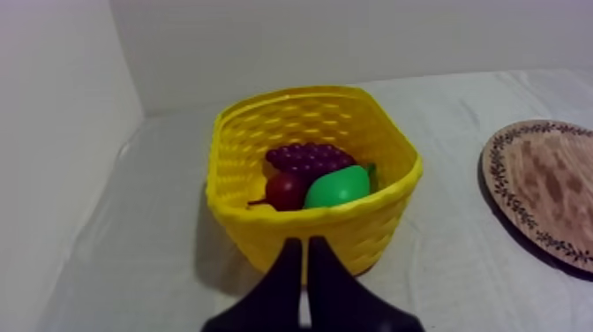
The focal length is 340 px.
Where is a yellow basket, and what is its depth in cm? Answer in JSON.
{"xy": [231, 141], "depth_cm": 41.7}
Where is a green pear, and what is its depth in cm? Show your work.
Location: (338, 187)
Edge pixels: (305, 198), (368, 177)
Size in pixels = √((368 - 305)² + (198 - 177)²) = 66 px
Real size ≈ 7.4 cm
Depth = focal length · real size / size in pixels = 340 · 7.4 / 66 = 38.1 cm
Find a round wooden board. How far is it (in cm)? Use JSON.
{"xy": [542, 190], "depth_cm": 35.5}
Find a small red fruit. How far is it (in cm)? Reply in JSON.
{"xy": [286, 190], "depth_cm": 37.9}
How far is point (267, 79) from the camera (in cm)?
71.6
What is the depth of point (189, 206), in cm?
45.8
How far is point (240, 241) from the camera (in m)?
0.28
